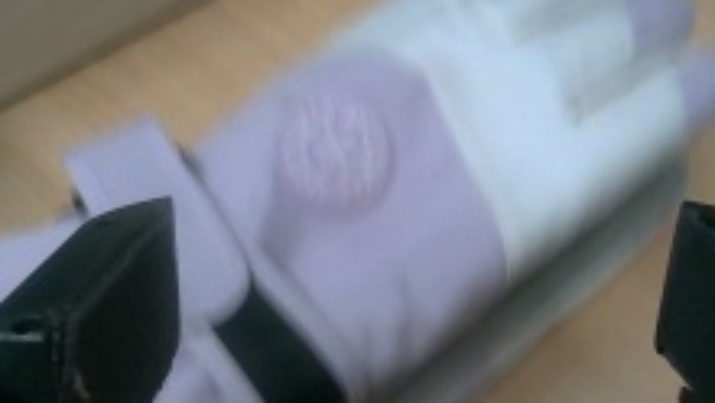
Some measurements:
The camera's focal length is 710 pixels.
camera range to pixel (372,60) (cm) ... 19.4
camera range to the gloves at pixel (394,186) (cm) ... 17.6
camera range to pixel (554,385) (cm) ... 20.9
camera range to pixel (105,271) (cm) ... 7.6
